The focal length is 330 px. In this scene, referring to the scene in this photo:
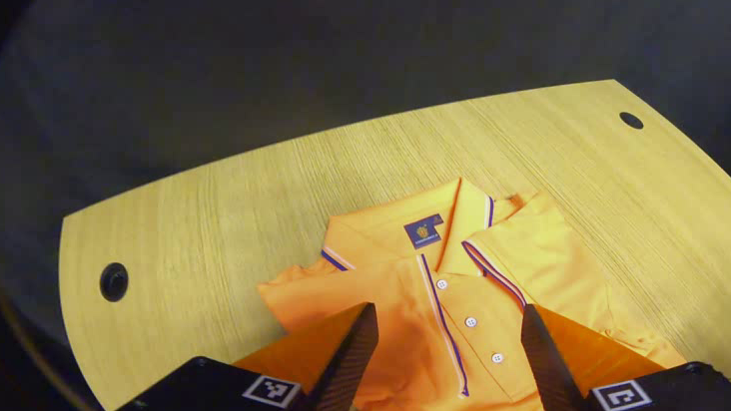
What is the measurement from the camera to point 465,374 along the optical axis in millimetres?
219

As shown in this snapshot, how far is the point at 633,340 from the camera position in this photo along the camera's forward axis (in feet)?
0.671

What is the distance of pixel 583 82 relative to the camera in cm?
50.4

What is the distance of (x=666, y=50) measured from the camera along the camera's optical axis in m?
0.417

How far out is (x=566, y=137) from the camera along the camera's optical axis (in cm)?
39.7

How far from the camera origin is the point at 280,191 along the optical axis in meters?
0.363

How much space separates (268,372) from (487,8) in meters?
0.438

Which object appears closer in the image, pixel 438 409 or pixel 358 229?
pixel 438 409

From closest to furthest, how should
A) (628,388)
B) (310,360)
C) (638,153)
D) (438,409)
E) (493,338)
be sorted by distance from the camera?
(628,388), (310,360), (438,409), (493,338), (638,153)

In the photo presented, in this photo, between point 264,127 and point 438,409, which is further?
point 264,127

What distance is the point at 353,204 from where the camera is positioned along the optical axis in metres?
0.346

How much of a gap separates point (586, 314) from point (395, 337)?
178 millimetres

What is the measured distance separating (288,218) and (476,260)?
0.198 meters

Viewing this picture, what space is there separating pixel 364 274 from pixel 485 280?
0.110m

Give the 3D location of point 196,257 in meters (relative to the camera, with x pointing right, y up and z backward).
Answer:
(-0.187, -0.066, -0.309)

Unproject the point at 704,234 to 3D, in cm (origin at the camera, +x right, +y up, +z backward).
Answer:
(46.7, -6.5, -25.8)

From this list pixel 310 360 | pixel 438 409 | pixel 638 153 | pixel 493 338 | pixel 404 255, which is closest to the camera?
pixel 310 360

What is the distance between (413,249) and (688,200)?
1.433 feet

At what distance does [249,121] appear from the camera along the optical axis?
14.86 inches

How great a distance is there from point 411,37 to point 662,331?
0.486m

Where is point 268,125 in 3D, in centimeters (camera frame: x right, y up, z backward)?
(-13.1, 11.3, -39.2)

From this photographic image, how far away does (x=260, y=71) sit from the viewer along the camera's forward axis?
0.319 metres

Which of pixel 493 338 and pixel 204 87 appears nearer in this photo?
pixel 493 338
